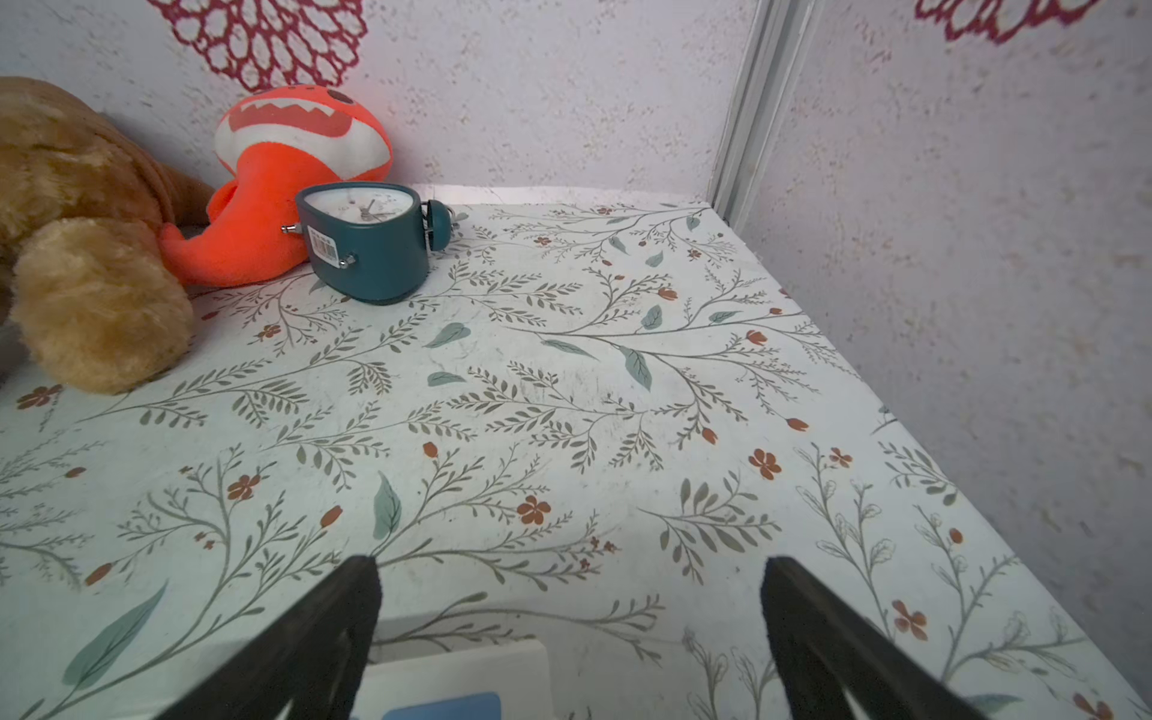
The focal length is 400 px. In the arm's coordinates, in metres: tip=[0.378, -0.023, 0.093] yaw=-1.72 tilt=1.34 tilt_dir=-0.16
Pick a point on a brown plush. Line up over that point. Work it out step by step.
Brown plush: pixel (93, 296)
Where the gripper would land: (563, 686)
Offset right in the image ≈ -0.252 m
Offset up in the image ≈ 0.136 m
Image right, in the arm's axes = (cos(yaw), sin(yaw)) = (cos(-1.72), sin(-1.72)) = (-0.149, -0.989)
Image up, in the arm's axes = (-sin(yaw), cos(yaw)) = (0.989, -0.149)
Move = offset right · image right + offset up · image up = -0.252 · (-0.149, -0.989) + 0.136 · (0.989, -0.149) = (0.172, 0.229) m
Target = tip + move = (0.378, -0.023) + (0.172, 0.229) = (0.550, 0.206) m
Length of the move = √(0.172² + 0.229²) = 0.286 m
Already lined up (within 0.02 m)? 0.286 ≥ 0.02, so no
